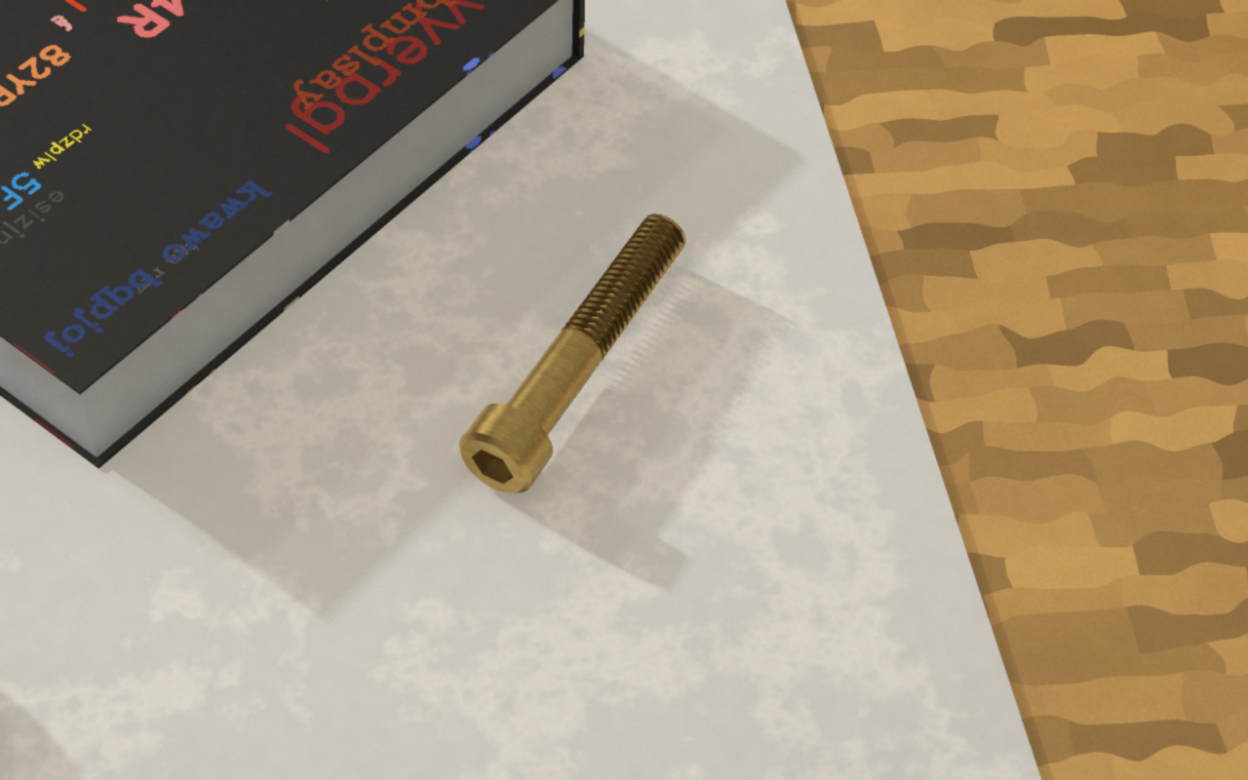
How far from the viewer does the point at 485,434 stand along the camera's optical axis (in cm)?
51.0

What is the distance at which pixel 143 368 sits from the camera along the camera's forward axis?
520 millimetres

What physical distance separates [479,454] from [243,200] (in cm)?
8.1

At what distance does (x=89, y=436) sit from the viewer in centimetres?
51.9

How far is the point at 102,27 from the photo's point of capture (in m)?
0.568

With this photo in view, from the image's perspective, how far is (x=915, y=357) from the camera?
1.810 feet

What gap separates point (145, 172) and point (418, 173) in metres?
0.068

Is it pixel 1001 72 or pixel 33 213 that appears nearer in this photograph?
pixel 33 213

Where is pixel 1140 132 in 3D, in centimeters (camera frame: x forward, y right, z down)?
(59.9, 13.1, -6.6)

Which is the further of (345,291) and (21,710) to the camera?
(345,291)

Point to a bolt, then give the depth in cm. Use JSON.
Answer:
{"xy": [568, 363], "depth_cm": 52.7}

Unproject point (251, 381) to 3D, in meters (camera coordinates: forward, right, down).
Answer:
(0.540, -0.085, -0.002)

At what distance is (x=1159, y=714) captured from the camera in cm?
49.5

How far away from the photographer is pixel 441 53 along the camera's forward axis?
0.567m

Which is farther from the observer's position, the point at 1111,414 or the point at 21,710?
the point at 1111,414

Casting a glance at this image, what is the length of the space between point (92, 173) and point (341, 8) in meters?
0.077

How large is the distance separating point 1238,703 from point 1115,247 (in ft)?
0.419

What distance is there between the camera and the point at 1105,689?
1.635 ft
